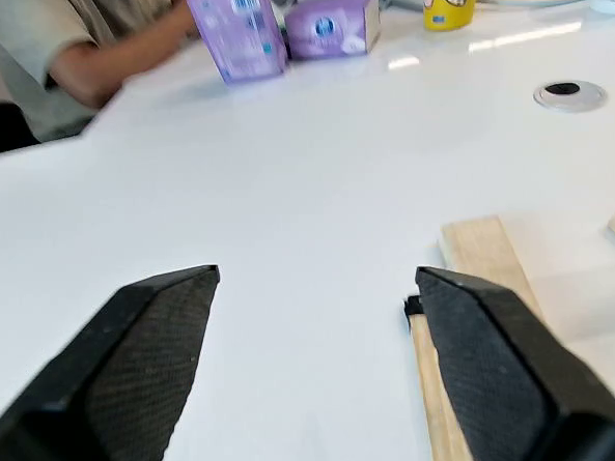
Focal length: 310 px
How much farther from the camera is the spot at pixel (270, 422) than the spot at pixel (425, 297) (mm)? approx. 67 mm
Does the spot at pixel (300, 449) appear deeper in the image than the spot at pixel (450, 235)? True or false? false
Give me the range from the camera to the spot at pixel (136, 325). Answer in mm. approx. 59 mm
